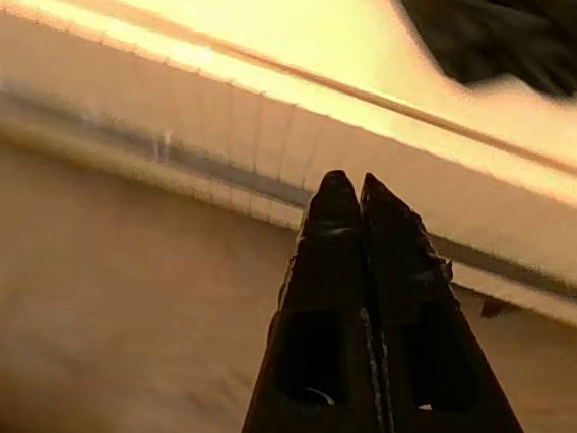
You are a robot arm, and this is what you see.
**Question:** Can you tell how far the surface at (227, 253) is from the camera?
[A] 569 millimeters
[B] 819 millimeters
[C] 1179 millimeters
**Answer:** [B]

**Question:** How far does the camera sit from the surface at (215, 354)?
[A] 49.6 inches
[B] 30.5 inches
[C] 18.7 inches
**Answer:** [B]

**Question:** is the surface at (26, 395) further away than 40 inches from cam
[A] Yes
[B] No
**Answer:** [B]

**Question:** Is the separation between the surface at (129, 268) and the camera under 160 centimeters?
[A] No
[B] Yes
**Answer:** [B]

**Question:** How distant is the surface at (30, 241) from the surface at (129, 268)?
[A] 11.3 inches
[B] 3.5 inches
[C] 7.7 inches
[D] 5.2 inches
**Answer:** [D]

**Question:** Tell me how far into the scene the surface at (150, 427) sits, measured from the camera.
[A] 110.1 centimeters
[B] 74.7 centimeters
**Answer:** [B]

